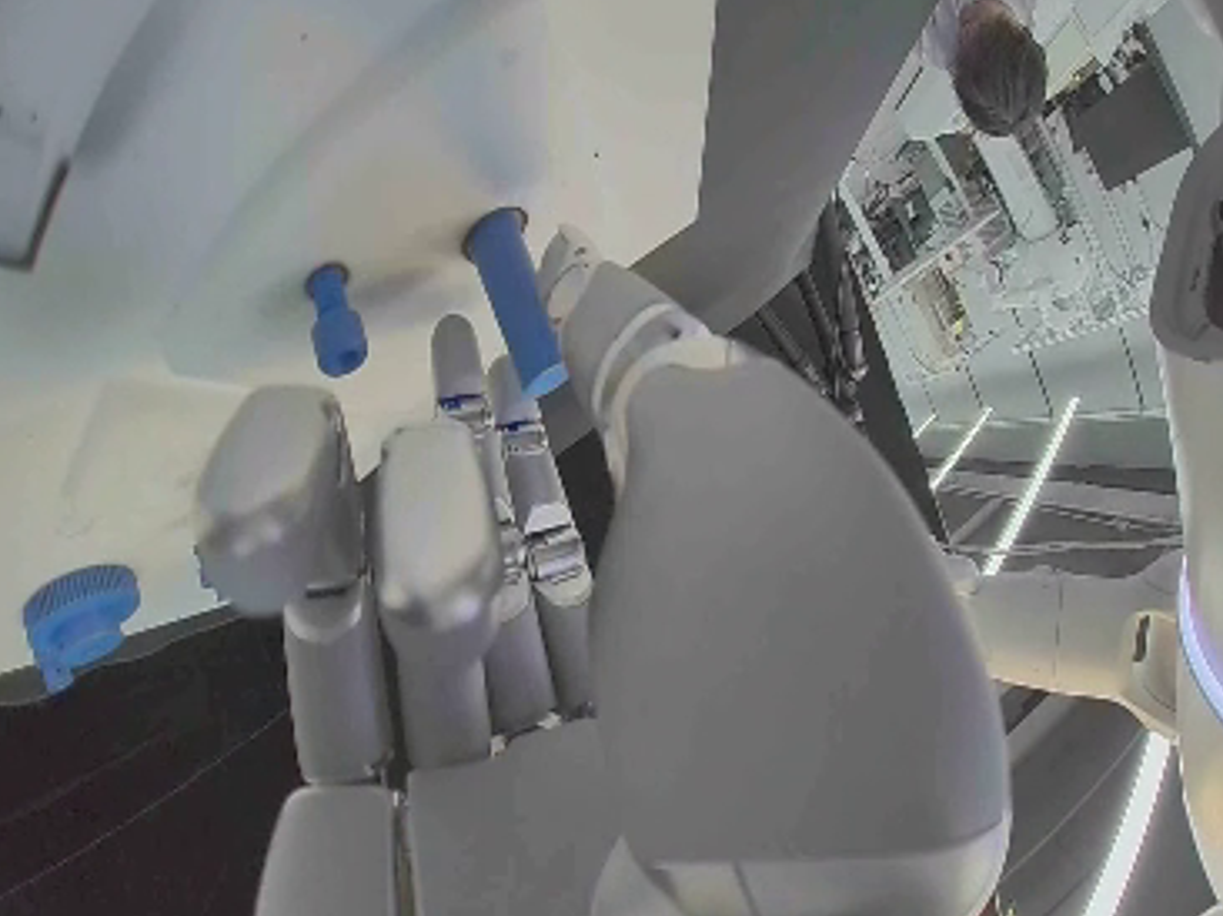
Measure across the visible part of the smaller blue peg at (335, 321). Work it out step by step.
Actual size ≈ 2.4 cm
Edge pixels: (324, 265), (346, 376)
Size in pixels = √((346 - 324)² + (376 - 265)²) = 113 px
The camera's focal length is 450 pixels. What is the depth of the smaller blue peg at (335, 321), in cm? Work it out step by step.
Distance from the camera = focal length · actual size / size in pixels = 450 · 2.4 / 113 = 9.6 cm
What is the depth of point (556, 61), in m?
0.092
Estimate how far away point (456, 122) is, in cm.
8.8
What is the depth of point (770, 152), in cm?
20.9
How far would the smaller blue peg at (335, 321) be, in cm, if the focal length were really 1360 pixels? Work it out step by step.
Distance from the camera = focal length · actual size / size in pixels = 1360 · 2.4 / 113 = 28.9 cm
